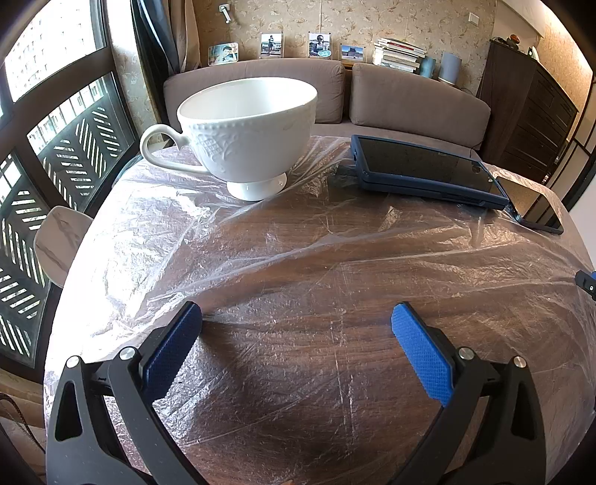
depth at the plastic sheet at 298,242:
133 mm
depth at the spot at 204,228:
140 mm
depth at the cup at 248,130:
93 mm
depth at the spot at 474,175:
160 mm
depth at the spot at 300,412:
82 mm
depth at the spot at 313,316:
108 mm
